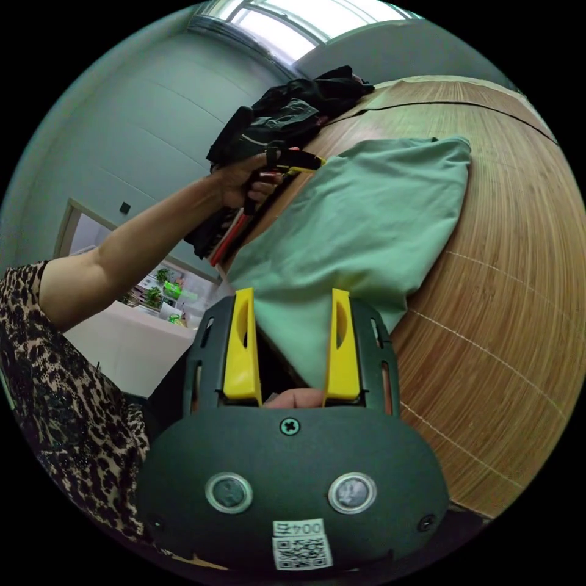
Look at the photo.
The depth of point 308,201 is 30.1 centimeters.
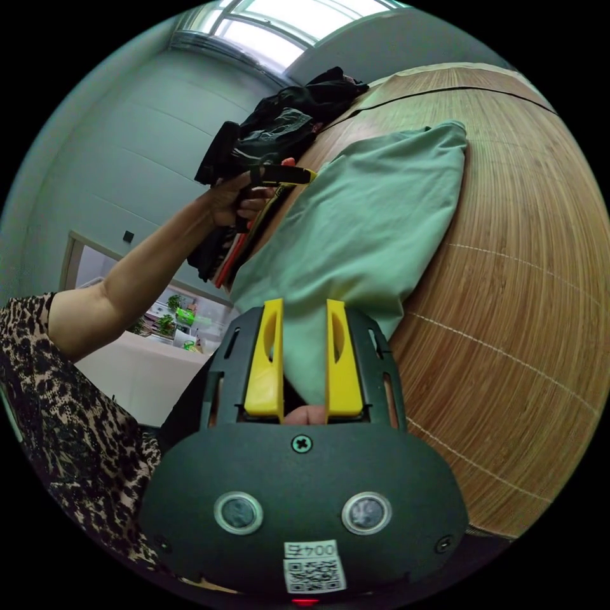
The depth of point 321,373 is 16.7 centimeters.
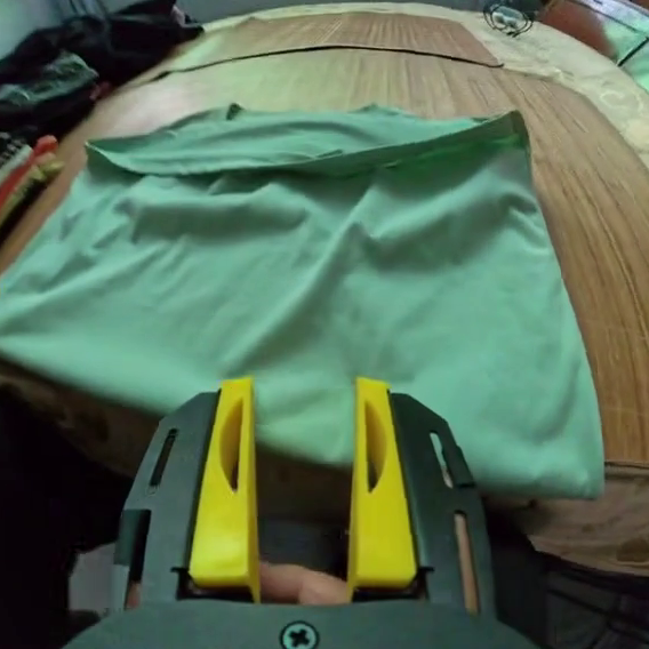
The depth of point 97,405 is 22.4 centimeters.
